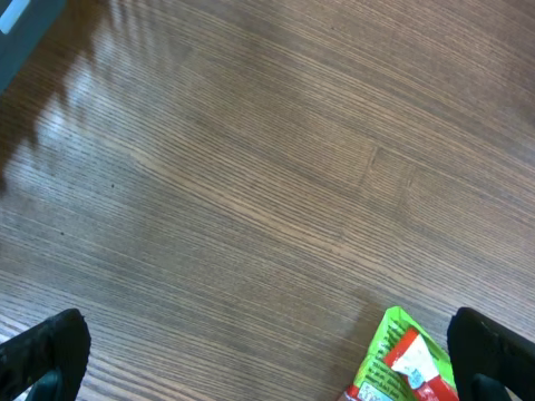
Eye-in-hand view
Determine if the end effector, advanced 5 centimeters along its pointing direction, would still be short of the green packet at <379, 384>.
Yep.
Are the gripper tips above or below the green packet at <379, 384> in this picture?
The gripper tips appear above the green packet at <379, 384> in the picture.
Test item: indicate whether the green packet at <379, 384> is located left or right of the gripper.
Right for the green packet at <379, 384>.
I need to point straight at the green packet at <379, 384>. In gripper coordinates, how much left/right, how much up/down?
You'd move 7.4 centimeters to the right and 14.8 centimeters down.
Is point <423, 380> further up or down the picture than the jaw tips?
Point <423, 380> is further down in the picture.
